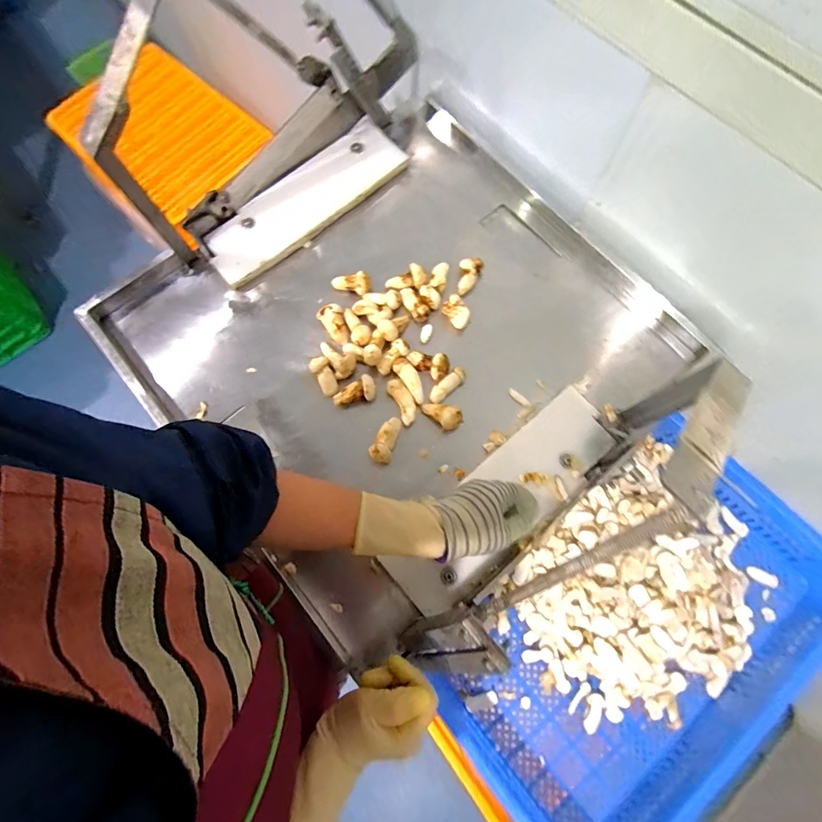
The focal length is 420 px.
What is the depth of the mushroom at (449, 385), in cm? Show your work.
Edge pixels: (429, 402), (464, 370)
Actual span ≈ 6.0 cm
Span in pixels = √((464 − 429)² + (402 − 370)²) = 47 px
Distance = focal length × actual span / span in pixels = 420 × 6.0 / 47 = 53.6 cm
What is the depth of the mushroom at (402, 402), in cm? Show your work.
Edge pixels: (392, 378), (413, 423)
Actual span ≈ 6.2 cm
Span in pixels = √((413 − 392)² + (423 − 378)²) = 50 px
Distance = focal length × actual span / span in pixels = 420 × 6.2 / 50 = 52.1 cm
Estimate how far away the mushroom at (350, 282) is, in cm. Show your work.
Edge pixels: (332, 287), (369, 278)
Actual span ≈ 5.3 cm
Span in pixels = √((369 − 332)² + (287 − 278)²) = 38 px
Distance = focal length × actual span / span in pixels = 420 × 5.3 / 38 = 58.6 cm
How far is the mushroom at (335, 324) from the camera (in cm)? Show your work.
Edge pixels: (323, 305), (348, 341)
Actual span ≈ 5.8 cm
Span in pixels = √((348 − 323)² + (341 − 305)²) = 44 px
Distance = focal length × actual span / span in pixels = 420 × 5.8 / 44 = 55.4 cm
